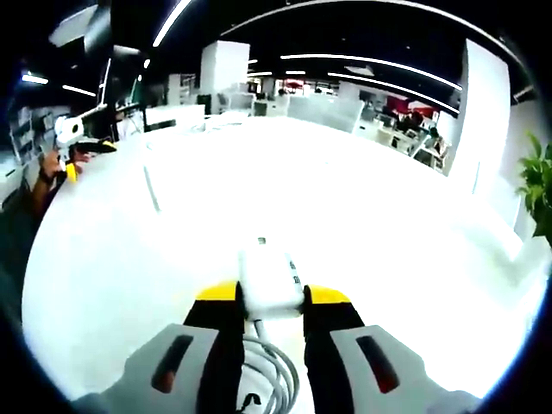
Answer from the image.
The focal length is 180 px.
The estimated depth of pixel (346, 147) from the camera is 55.3 centimetres.
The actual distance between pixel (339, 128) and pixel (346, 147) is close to 58.8 centimetres.
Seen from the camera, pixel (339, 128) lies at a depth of 103.0 centimetres.
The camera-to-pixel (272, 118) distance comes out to 99.6 centimetres.
